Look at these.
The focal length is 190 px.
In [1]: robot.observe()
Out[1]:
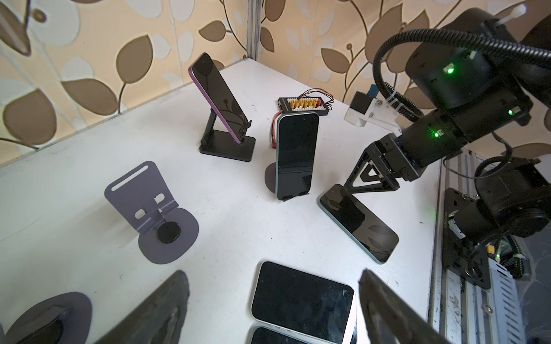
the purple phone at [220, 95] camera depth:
34.4 cm
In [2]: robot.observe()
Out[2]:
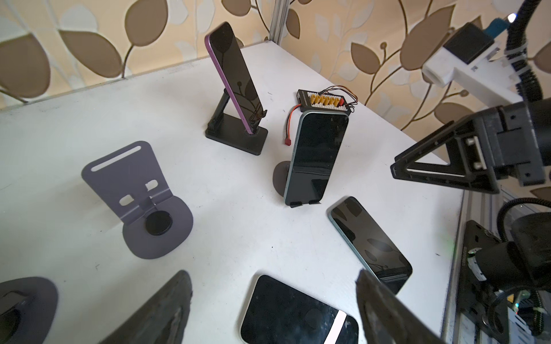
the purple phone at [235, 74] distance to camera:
29.2 cm
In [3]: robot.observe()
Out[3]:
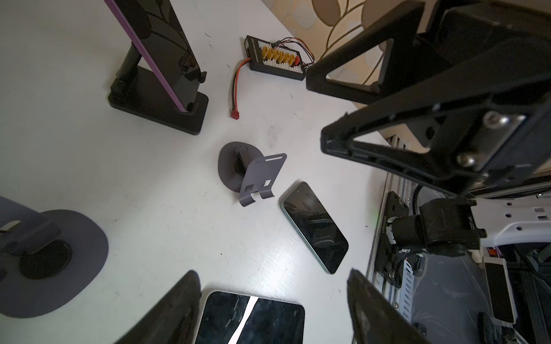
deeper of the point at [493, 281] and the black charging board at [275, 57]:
the point at [493, 281]
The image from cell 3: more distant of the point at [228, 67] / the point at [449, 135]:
the point at [228, 67]
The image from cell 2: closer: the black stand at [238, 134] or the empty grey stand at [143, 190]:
the empty grey stand
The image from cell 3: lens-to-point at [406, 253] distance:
40.3 cm
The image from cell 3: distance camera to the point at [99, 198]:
21.5 cm
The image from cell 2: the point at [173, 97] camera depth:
41.5 cm
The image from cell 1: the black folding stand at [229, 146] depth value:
43.4 cm
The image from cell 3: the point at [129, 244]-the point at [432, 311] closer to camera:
the point at [129, 244]
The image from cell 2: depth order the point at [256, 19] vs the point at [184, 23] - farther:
the point at [256, 19]
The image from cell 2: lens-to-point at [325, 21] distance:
60.7 cm
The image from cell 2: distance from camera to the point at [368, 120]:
53.9 cm
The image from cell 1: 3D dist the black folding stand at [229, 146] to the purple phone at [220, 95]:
11.6 cm
